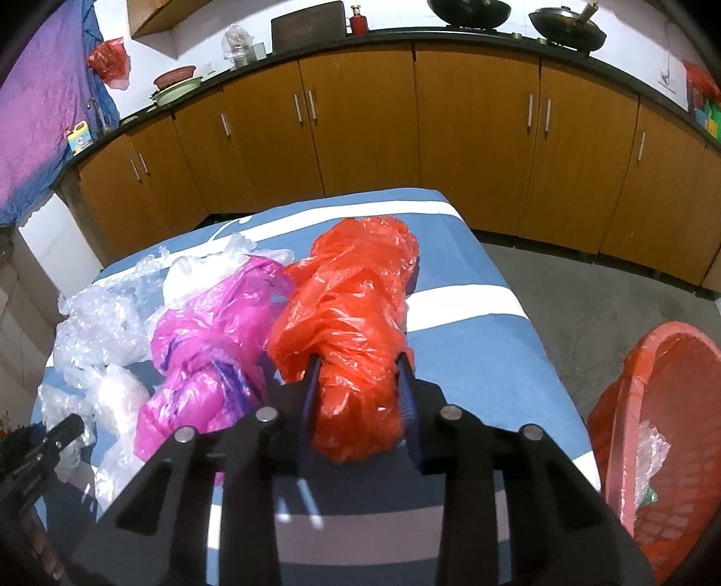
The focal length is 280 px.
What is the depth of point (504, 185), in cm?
77.3
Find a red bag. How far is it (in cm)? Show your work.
Location: (344, 314)
Edge pixels: (269, 334), (406, 342)
Apparent span = sqrt((406 - 269)^2 + (342 - 334)^2) = 137 px
Physical span ≈ 5.7 cm
Distance from the camera = focal length * physical span / apparent span = 280 * 5.7 / 137 = 11.6 cm
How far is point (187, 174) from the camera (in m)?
1.108
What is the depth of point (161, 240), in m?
1.080
